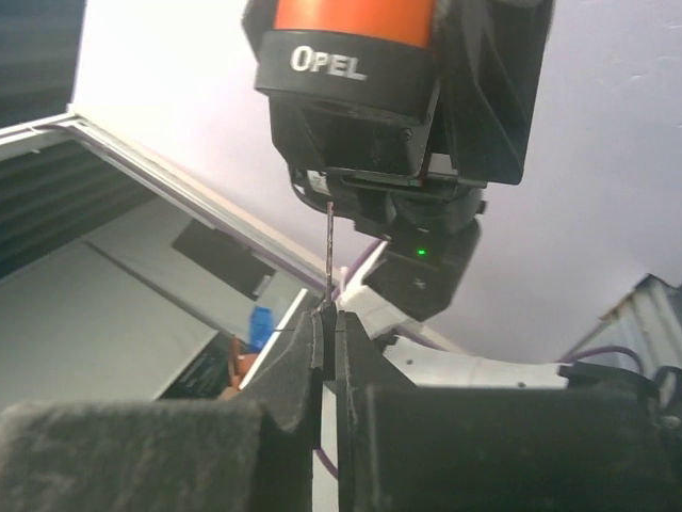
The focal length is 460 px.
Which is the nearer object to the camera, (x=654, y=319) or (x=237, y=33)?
(x=654, y=319)

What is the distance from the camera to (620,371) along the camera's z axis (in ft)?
1.283

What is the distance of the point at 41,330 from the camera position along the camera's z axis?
2.479 meters

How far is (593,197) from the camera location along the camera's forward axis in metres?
0.619

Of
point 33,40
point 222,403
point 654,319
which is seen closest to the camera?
point 222,403

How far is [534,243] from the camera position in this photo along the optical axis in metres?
0.673

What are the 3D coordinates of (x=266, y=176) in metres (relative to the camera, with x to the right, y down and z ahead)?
(-0.118, -0.126, 0.736)

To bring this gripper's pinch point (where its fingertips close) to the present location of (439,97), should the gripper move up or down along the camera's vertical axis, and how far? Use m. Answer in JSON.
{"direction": "up", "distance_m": 0.063}

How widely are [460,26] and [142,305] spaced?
3.099m

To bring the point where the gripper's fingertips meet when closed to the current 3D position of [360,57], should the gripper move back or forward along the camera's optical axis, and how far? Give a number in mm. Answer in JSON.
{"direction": "back", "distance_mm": 41}

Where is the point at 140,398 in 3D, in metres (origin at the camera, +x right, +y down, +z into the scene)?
(-1.080, 0.764, 2.456)

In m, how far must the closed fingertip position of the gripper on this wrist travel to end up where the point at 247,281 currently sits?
0.778

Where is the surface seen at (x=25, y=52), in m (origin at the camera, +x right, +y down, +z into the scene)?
(-1.456, -0.934, 2.108)

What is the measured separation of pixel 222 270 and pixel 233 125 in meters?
0.310

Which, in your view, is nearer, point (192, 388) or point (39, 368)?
point (39, 368)

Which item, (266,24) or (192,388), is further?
(192,388)

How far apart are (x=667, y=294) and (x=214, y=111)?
689 millimetres

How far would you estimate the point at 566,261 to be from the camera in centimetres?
67.0

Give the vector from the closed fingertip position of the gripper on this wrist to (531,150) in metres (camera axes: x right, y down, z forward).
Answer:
(0.262, -0.159, 0.467)

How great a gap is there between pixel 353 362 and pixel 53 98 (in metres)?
2.836

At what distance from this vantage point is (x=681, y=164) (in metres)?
0.569

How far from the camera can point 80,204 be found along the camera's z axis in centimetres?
299.4

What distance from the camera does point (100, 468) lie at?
3.1cm

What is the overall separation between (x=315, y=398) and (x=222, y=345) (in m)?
3.119

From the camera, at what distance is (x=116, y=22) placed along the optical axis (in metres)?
0.692

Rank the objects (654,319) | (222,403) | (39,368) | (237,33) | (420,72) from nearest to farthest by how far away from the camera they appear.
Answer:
(222,403), (420,72), (654,319), (237,33), (39,368)

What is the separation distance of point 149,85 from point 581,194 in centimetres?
66.1
